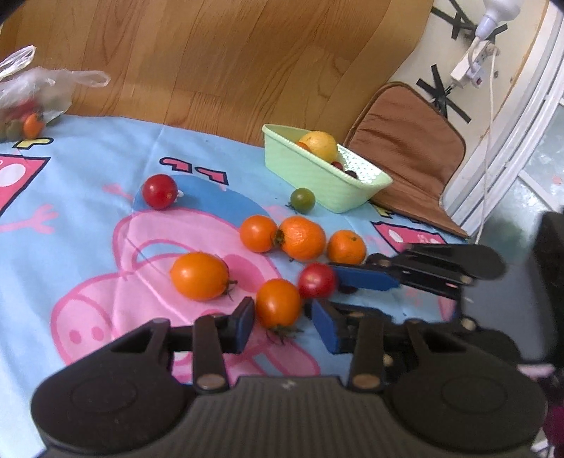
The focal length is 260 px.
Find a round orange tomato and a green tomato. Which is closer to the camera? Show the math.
Round orange tomato: at (258, 233), depth: about 19.9 cm
Green tomato: at (302, 200), depth: about 27.7 cm
Comparison: 19.9 < 27.7
Closer to the camera: round orange tomato
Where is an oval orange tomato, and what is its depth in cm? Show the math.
Position in the image: (200, 276)
Edges: (195, 252), (204, 301)
Apparent size = sqrt((204 - 195)^2 + (301 - 252)^2) = 50 px
Physical size: about 3.0 cm
Depth = focal length * physical size / apparent size = 260 * 3.0 / 50 = 15.6 cm
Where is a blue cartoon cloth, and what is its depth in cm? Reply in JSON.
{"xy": [88, 169], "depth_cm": 19.1}
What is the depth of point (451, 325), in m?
0.129
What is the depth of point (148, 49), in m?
0.278
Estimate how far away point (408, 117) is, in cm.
46.6
